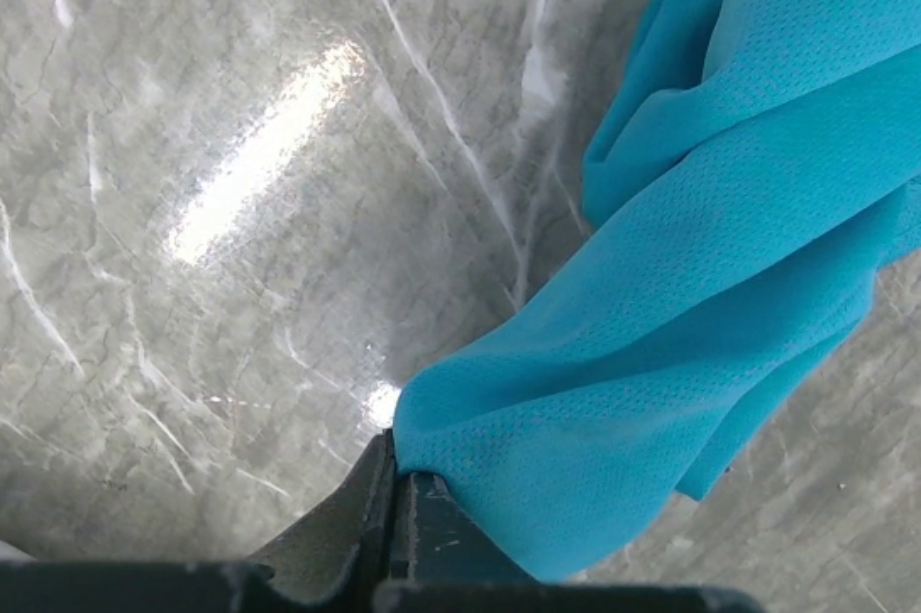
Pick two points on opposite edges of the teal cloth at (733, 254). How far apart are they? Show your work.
True size ≈ 7.8 cm
Edges: (592, 142), (842, 341)
Size in the image = √((842 - 592)² + (341 - 142)²) = 320 px
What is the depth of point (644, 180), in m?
0.15
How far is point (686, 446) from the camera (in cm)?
14.0
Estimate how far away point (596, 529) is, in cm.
14.5
